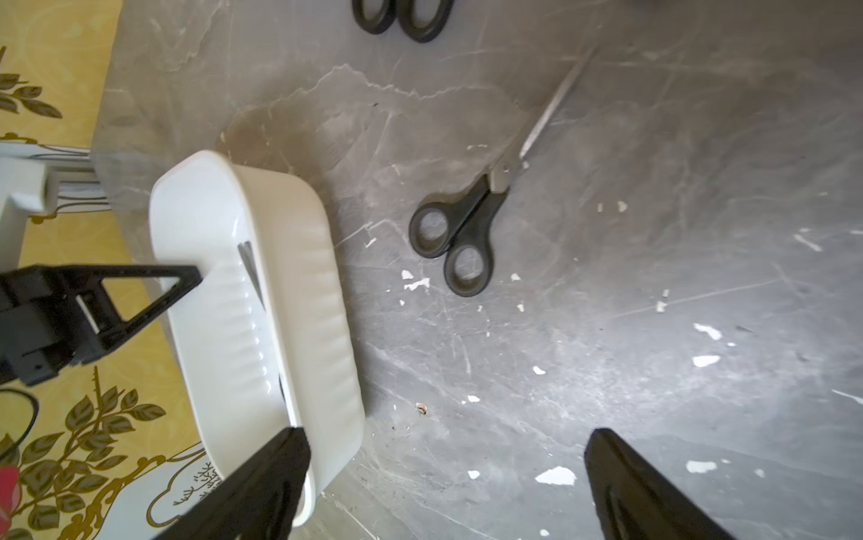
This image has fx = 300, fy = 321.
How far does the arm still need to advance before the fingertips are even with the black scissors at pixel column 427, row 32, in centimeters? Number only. 15.1
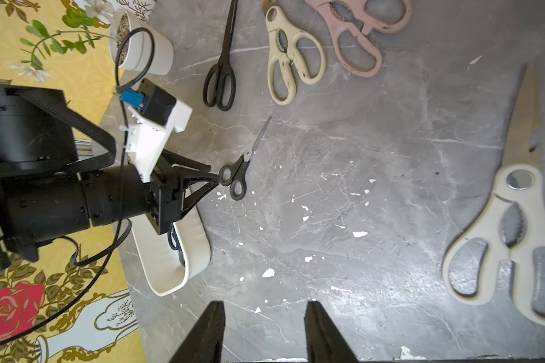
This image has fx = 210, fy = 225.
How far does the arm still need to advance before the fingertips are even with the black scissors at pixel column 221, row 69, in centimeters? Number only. 34.4
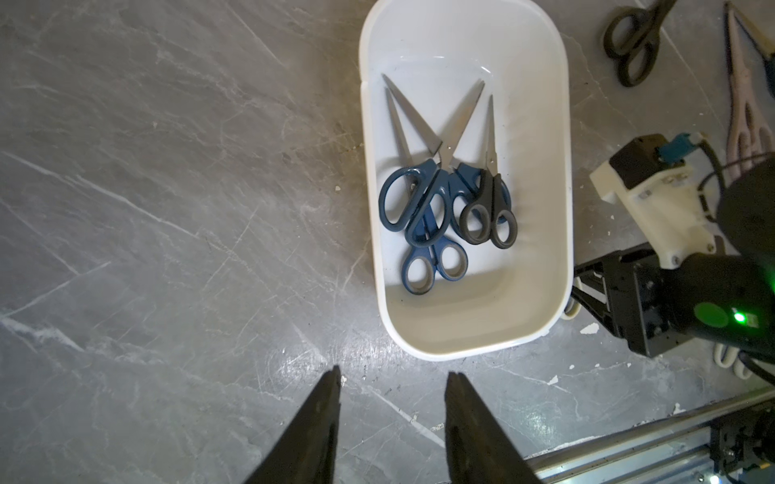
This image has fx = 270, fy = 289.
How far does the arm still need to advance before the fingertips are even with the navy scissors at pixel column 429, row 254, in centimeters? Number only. 15.4
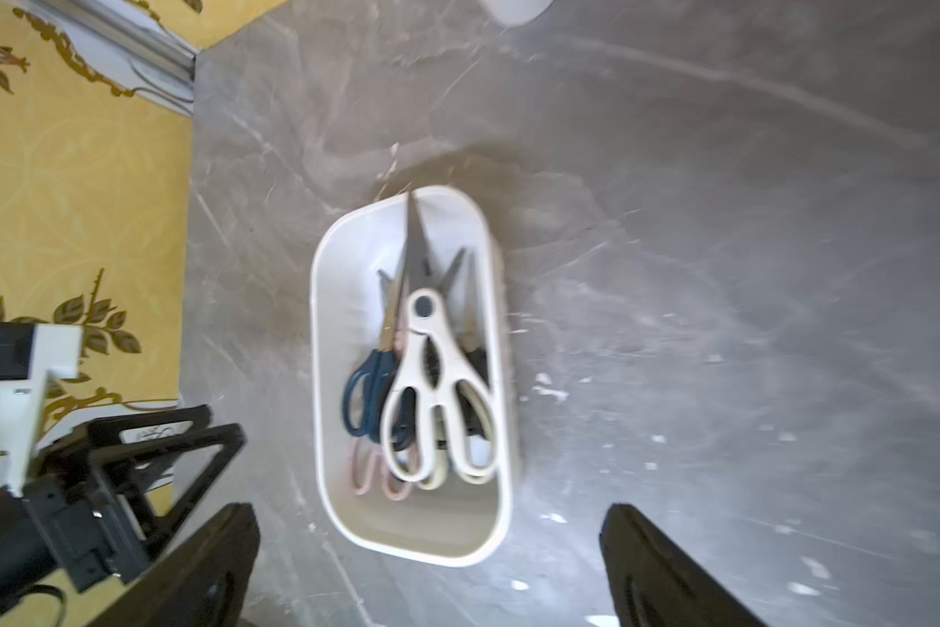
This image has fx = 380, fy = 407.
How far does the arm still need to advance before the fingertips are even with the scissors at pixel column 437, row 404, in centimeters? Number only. 15.4
